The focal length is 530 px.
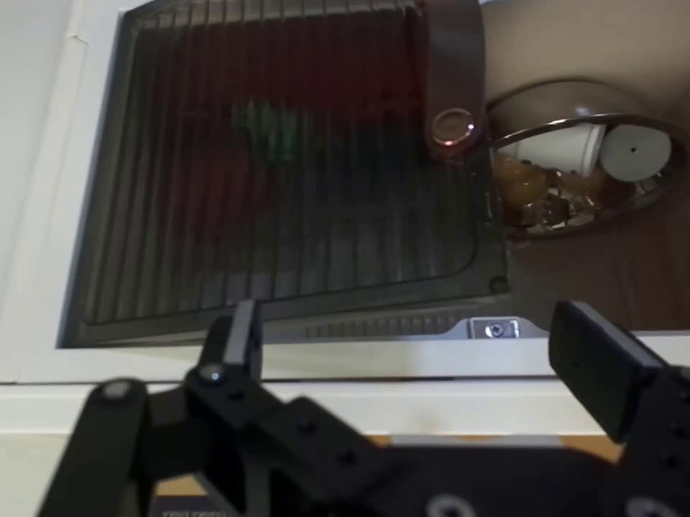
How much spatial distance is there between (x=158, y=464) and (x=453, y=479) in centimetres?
6.1

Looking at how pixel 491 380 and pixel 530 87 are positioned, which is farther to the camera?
pixel 530 87

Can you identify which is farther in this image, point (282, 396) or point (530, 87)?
point (530, 87)

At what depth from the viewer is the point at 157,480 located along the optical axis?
0.361 ft

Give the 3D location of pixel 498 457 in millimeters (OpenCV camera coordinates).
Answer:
(27, 35, 96)

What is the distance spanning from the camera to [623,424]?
0.441 feet

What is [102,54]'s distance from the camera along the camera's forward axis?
0.301m

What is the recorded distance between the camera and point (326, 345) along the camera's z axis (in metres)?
0.228

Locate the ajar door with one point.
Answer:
[290, 207]

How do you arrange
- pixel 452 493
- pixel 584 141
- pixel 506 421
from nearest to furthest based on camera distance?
1. pixel 452 493
2. pixel 506 421
3. pixel 584 141

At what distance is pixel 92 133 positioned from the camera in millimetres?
275

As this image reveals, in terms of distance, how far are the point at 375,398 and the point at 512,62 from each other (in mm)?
308

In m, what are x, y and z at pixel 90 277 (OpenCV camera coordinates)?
(-0.121, 0.009, 0.241)

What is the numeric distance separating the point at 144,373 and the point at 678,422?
194 mm

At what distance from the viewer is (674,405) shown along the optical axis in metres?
0.106

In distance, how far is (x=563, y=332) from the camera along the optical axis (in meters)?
0.160

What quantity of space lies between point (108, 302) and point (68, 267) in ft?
0.092

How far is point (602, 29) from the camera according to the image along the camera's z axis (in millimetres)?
393
